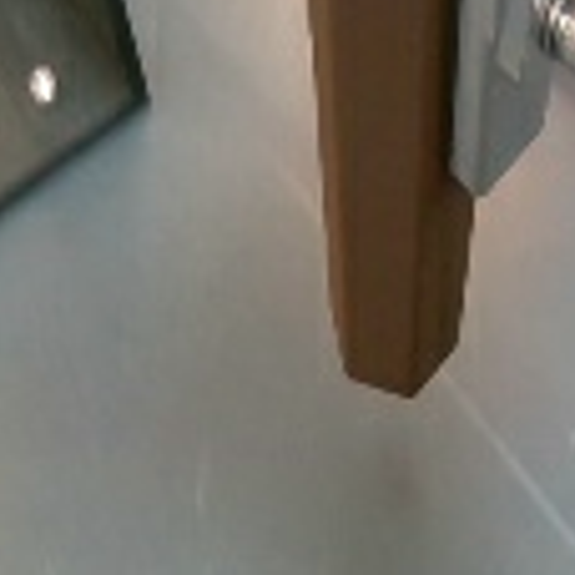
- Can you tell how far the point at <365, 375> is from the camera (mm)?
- Looks like 187mm.
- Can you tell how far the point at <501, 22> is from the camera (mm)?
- Looks like 111mm.
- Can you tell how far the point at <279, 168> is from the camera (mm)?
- Looks like 293mm.
